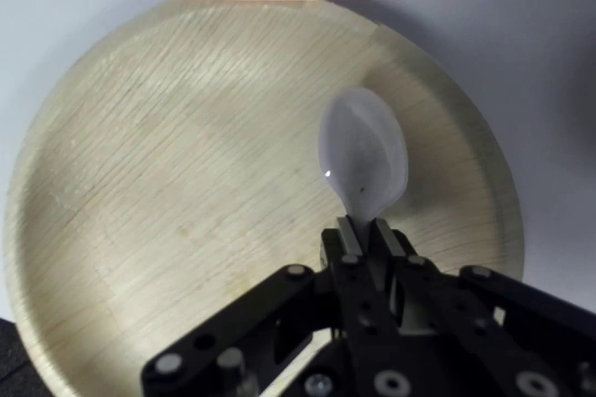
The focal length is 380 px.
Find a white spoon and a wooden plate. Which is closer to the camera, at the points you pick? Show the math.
White spoon: at (363, 149), depth ≈ 16.6 cm
Wooden plate: at (160, 182), depth ≈ 20.5 cm
Depths: 16.6 < 20.5
Closer to the camera: white spoon
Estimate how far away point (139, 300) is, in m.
0.219
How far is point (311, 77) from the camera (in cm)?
18.7
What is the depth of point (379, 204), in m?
0.167
